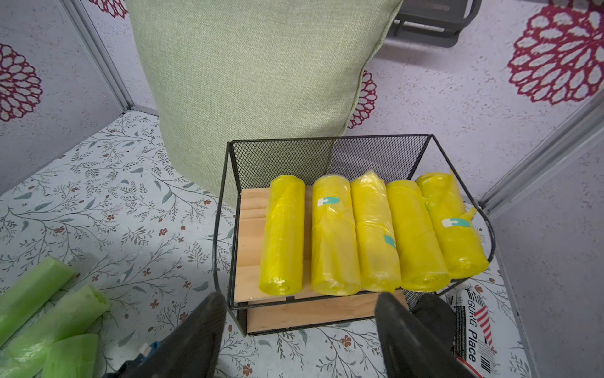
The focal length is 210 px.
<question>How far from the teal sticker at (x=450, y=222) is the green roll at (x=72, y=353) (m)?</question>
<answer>Just about 0.527m.</answer>
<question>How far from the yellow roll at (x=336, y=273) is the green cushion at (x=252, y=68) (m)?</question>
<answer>Just about 0.273m.</answer>
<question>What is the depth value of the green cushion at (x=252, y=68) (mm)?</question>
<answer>300mm, roughly.</answer>
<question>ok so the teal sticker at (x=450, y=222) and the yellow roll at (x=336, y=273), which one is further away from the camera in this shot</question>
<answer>It would be the teal sticker.</answer>
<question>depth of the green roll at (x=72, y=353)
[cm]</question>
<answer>29.0cm from the camera.</answer>
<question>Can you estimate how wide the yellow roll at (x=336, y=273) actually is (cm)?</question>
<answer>I'd say 5.0cm.</answer>
